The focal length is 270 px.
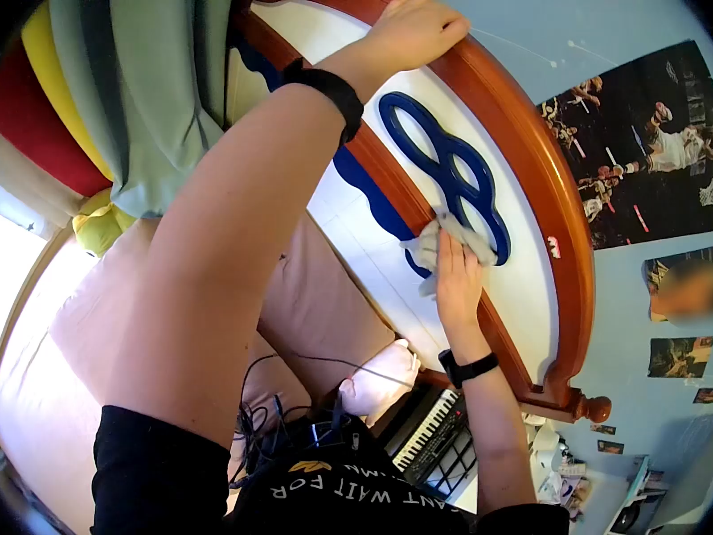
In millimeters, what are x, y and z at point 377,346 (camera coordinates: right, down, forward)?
(64, 242, 812)

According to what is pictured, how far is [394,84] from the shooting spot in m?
0.306

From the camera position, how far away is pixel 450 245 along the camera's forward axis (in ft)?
1.279

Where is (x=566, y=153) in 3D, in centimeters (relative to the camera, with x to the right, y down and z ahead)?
(32.7, -18.1, 30.8)

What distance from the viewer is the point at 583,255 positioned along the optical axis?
251 millimetres

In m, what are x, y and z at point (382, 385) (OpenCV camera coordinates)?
(0.074, 0.341, 0.737)

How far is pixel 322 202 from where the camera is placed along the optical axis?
2.305 ft

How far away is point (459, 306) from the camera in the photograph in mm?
377

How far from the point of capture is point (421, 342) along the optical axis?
817 mm

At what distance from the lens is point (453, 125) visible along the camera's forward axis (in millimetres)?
292

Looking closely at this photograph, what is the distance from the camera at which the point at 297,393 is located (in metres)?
0.655

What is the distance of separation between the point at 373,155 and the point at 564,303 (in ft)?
1.213

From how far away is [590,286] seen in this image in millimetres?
265

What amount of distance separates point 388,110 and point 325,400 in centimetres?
73.3

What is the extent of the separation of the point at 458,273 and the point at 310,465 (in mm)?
314
